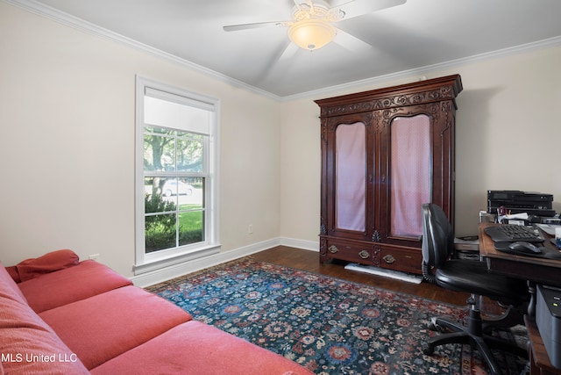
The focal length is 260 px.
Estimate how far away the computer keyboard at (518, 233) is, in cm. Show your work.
Opposite edges: (484, 232), (542, 233)
Real size ≈ 33.6 cm
Size in pixels = √((542 − 484)² + (233 − 232)²) = 58 px
Distance from the camera = focal length × real size / size in pixels = 260 × 33.6 / 58 = 150.6 cm
